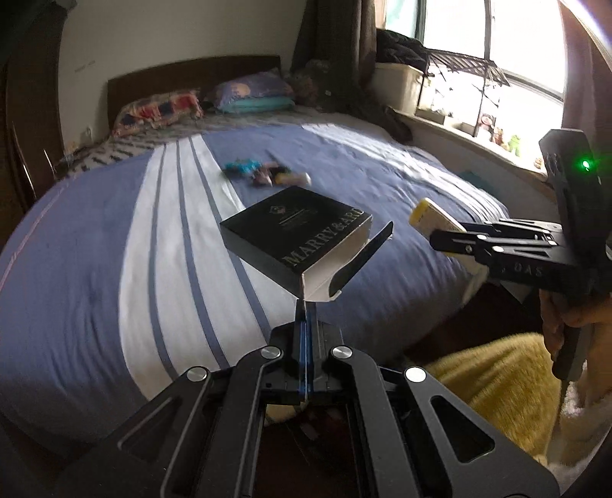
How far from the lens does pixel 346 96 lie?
4.406ft

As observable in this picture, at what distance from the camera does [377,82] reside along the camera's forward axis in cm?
121.3

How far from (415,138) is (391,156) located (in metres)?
0.593

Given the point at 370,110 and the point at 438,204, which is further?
the point at 370,110

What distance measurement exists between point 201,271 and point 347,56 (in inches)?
63.69

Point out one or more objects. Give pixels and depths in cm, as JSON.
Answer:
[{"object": "teal packet", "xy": [241, 167], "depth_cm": 44.7}, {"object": "bin", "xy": [398, 88], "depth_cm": 111.2}, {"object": "open black box", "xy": [295, 230], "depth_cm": 12.7}]

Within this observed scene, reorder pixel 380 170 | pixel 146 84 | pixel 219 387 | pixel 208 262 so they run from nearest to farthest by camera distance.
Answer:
pixel 219 387 < pixel 208 262 < pixel 380 170 < pixel 146 84

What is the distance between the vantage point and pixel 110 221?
1.071ft

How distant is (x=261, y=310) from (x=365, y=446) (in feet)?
0.626

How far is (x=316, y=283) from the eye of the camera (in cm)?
11.1

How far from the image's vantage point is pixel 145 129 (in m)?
1.095

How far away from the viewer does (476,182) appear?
0.848 m

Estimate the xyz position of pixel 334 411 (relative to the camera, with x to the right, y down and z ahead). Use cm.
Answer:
(6.7, 39.6, 46.7)

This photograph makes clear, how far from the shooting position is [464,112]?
106.2 cm

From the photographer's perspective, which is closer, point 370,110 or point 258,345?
point 258,345

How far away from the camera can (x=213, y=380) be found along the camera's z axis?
66 millimetres

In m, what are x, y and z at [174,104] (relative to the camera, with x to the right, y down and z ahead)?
(-0.843, -0.915, 1.136)

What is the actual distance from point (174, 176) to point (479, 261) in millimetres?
581
